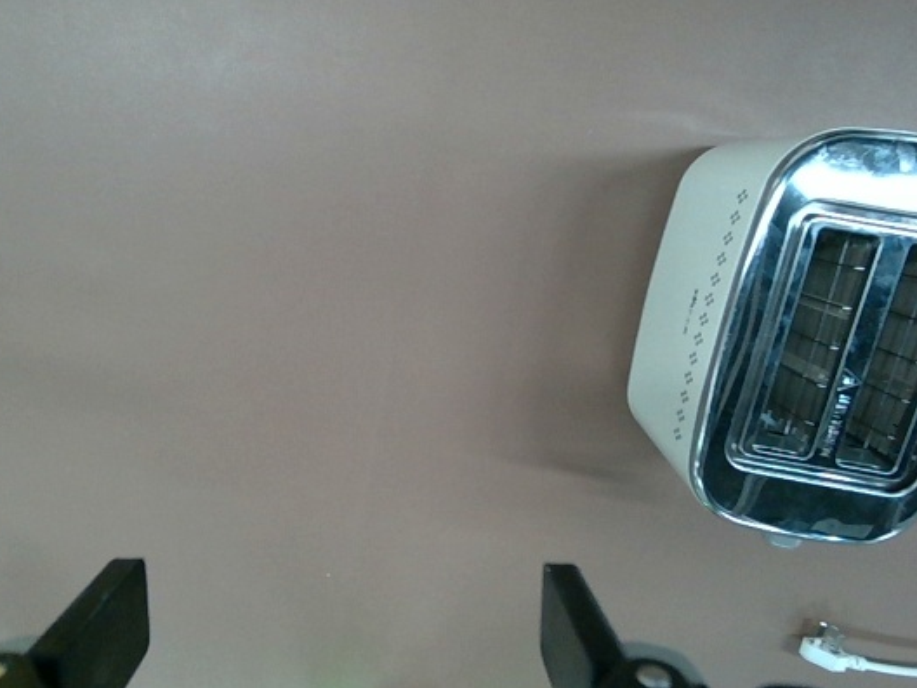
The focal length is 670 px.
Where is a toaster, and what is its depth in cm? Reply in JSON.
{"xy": [785, 386], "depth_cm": 43.0}
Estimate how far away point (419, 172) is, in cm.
56.5
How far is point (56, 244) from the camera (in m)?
0.601
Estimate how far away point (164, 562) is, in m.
0.664
